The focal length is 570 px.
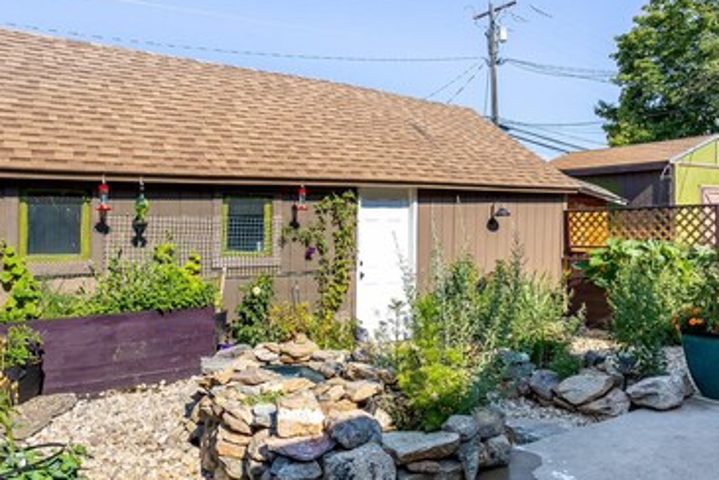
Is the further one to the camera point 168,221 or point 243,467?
point 168,221

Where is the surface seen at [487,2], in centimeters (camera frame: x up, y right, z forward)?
(739, 401, 1730)

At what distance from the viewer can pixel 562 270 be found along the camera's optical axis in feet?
33.1

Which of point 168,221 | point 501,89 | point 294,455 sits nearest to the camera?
point 294,455

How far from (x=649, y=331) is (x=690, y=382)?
61 cm

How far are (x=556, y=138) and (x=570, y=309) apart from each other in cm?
1311

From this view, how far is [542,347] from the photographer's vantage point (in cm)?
588

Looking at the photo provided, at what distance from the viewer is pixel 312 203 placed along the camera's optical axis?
7689 millimetres

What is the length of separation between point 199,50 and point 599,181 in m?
11.4

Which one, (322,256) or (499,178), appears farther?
(499,178)

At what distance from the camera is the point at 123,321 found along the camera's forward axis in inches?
221

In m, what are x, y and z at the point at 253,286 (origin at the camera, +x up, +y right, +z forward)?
(-0.56, -1.28, 7.15)

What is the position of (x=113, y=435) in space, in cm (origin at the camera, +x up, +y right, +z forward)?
(-147, -184, 451)

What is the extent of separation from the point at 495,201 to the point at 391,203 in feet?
6.92

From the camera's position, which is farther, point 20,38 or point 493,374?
point 20,38

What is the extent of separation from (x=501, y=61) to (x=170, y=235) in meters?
13.7

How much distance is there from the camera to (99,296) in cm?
592

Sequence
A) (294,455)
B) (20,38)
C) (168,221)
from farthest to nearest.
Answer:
(20,38), (168,221), (294,455)

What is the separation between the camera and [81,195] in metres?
6.38

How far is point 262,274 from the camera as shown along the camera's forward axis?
7.32 meters

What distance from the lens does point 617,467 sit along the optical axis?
3571mm

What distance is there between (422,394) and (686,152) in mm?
14425

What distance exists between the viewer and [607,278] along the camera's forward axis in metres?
7.98
